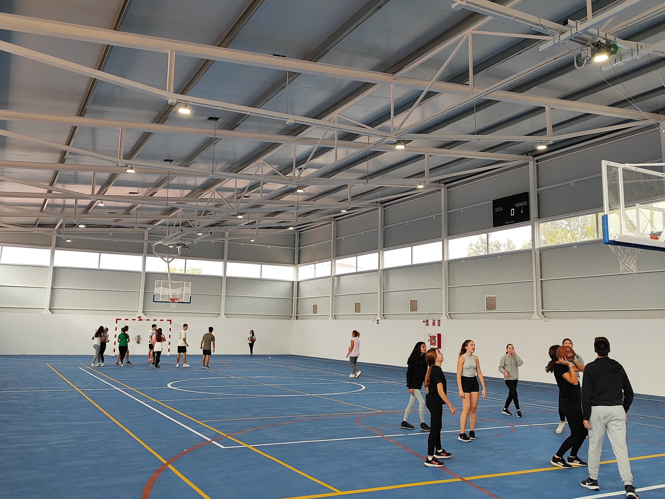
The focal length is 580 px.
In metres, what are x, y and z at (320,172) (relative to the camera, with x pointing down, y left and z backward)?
(-3.10, 0.47, -23.04)

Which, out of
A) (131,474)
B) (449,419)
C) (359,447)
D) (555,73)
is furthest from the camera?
(555,73)

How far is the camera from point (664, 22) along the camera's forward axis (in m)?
14.0

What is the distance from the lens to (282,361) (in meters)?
36.3

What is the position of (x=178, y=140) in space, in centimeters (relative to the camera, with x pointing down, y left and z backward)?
(-422, 595, -2213)

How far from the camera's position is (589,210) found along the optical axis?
2268 cm

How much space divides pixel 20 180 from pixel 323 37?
50.6 ft

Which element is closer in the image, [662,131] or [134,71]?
[134,71]

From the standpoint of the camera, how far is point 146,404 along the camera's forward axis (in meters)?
16.2

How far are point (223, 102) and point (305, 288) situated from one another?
2894 cm

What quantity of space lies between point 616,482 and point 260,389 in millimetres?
13804

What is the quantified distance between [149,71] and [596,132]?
14223mm

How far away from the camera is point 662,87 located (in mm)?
18119

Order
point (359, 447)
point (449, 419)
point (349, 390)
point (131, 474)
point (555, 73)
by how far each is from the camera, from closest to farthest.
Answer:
point (131, 474)
point (359, 447)
point (449, 419)
point (555, 73)
point (349, 390)

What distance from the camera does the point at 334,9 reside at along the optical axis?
12.7 meters

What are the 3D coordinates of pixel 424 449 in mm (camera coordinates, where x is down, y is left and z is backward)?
(3720, -1713, -10866)

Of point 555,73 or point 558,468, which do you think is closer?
point 558,468

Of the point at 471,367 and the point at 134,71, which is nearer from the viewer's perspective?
the point at 471,367

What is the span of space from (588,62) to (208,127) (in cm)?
1320

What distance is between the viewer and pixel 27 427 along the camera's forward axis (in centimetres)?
1231

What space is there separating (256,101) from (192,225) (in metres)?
19.3

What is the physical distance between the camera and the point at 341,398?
18.4 m

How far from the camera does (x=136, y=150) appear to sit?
76.9 ft
